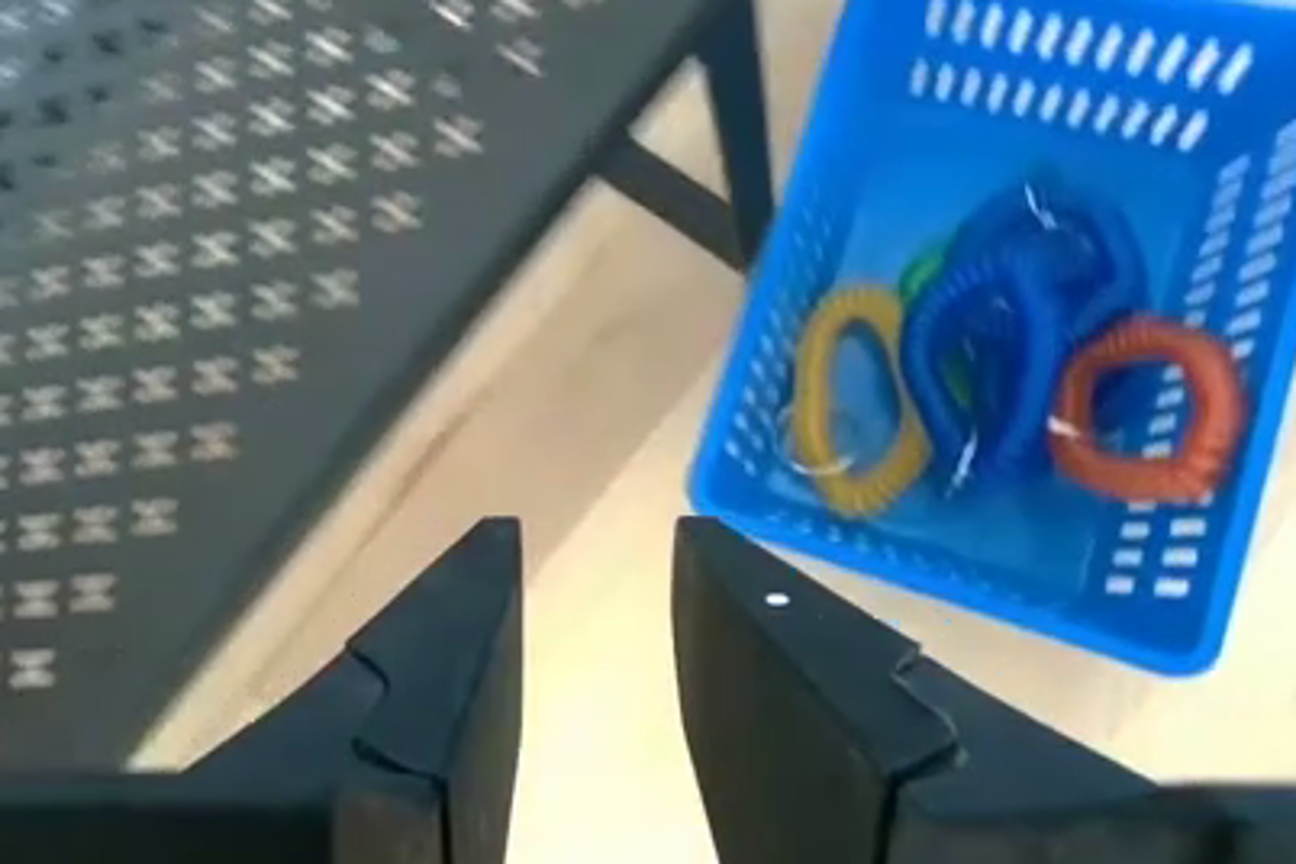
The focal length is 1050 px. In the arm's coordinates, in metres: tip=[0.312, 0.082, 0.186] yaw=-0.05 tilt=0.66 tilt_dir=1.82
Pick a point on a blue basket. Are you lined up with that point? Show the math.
Blue basket: pixel (1013, 69)
Where the gripper would land if lowered straight down: (635, 596)
Gap right in the image ≈ 0.094 m
Gap up in the image ≈ 0.145 m
Image right, in the arm's axes = (cos(yaw), sin(yaw)) = (cos(-0.05), sin(-0.05)) = (0.999, -0.050)
Image up, in the arm's axes = (-sin(yaw), cos(yaw)) = (0.050, 0.999)
Move = gap right * image right + gap up * image up = 0.094 * (0.999, -0.050) + 0.145 * (0.050, 0.999) = (0.101, 0.140) m
Target = tip + move = (0.312, 0.082) + (0.101, 0.140) = (0.413, 0.222) m
Distance to move = sqrt(0.101^2 + 0.140^2) = 0.173 m
Lined up (within 0.02 m)? 0.173 >= 0.02, so no
